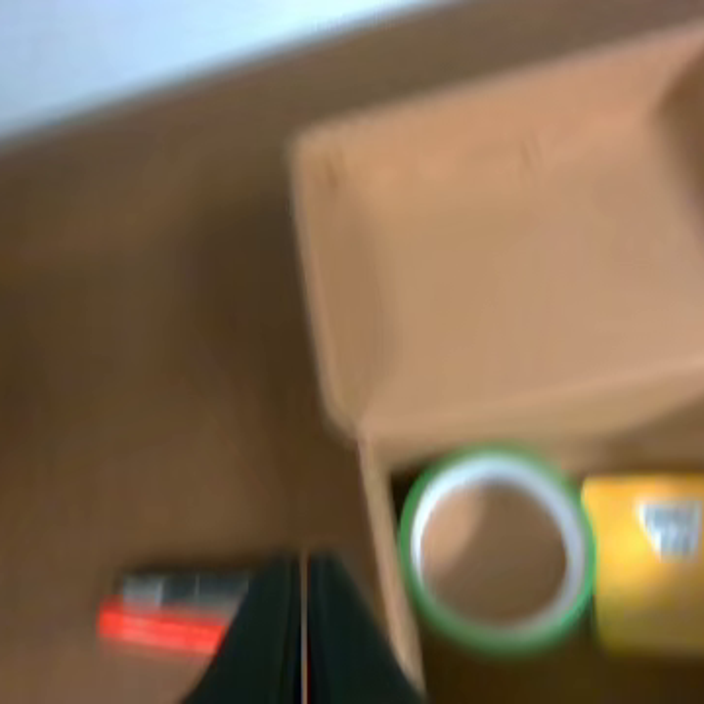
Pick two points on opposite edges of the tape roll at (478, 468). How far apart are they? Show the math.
Actual span ≈ 9.2 cm
Edge pixels: (497, 448), (497, 654)
Span in pixels = 654 − 448 = 206 px
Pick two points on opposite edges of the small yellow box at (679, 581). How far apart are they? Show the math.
Actual span ≈ 8.3 cm
Edge pixels: (679, 476), (679, 654)
Span in pixels = 654 − 476 = 178 px
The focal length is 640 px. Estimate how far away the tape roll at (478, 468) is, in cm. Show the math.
Distance = focal length × actual span ÷ span in pixels = 640 × 9.2 ÷ 206 = 28.6 cm
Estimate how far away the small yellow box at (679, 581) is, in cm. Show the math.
Distance = focal length × actual span ÷ span in pixels = 640 × 8.3 ÷ 178 = 29.8 cm
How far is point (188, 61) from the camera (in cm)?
52.5
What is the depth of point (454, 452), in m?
0.31
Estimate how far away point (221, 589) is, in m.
0.35
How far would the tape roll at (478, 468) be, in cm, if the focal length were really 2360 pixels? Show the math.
Distance = focal length × actual span ÷ span in pixels = 2360 × 9.2 ÷ 206 = 105.4 cm
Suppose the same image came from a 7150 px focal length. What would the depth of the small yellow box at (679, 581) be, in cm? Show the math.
Distance = focal length × actual span ÷ span in pixels = 7150 × 8.3 ÷ 178 = 333.4 cm
